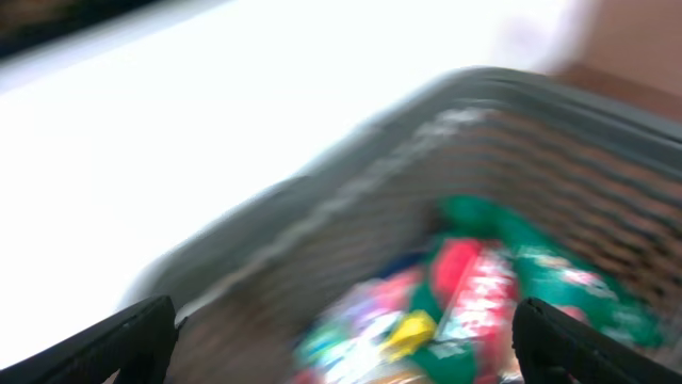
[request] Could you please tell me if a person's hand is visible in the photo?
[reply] No, none is visible.
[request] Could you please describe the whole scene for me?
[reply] The blurry photo looks down into a dark grey container with rounded rims, set against a bright white surface. Inside are some colourful, crumpled-looking items, mostly green with red, pink, yellow and white areas. Two black gripper tips reach in from the bottom corners.
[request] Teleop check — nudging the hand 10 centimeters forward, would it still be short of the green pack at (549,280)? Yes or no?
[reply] yes
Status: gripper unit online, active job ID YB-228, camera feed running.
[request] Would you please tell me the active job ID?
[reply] The active job ID is YB-228.
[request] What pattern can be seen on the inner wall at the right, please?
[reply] Rows of ridges or slats.
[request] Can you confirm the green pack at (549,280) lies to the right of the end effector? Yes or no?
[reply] yes
